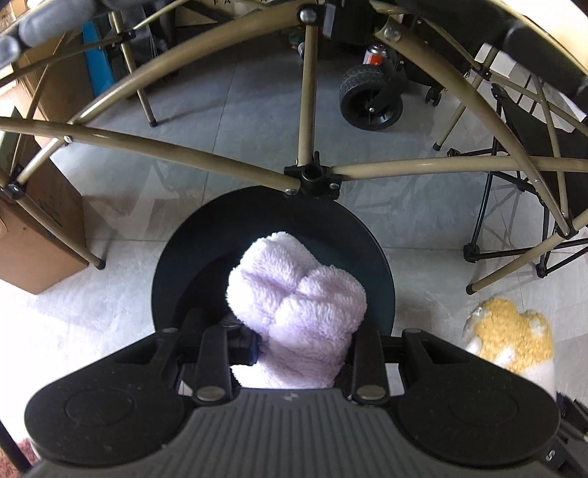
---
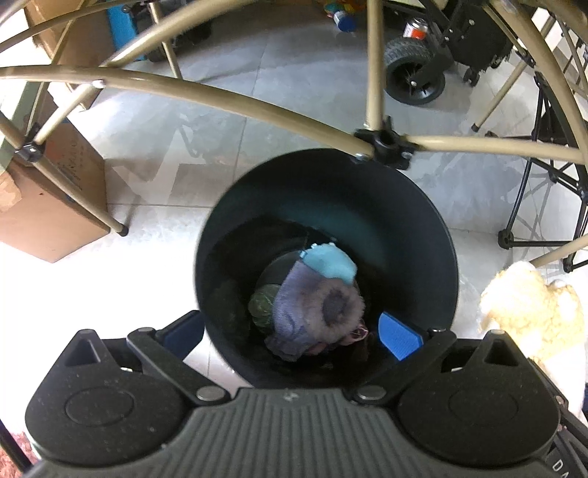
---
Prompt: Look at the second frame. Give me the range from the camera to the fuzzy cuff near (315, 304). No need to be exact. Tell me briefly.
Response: About 361 mm from the camera.

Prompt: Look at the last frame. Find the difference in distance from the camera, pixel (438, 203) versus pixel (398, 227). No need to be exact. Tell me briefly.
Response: Close to 248 mm.

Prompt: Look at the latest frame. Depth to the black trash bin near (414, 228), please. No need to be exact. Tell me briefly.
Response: About 259 mm from the camera.

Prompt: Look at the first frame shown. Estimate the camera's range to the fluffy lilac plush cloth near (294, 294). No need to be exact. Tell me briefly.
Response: Looks like 101 mm.

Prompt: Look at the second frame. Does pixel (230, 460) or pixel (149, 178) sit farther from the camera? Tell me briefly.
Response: Pixel (149, 178) sits farther back.

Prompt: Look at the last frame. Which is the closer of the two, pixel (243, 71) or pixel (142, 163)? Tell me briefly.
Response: Pixel (142, 163) is nearer the lens.

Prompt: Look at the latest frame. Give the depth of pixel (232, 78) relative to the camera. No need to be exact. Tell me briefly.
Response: Depth: 630 mm.

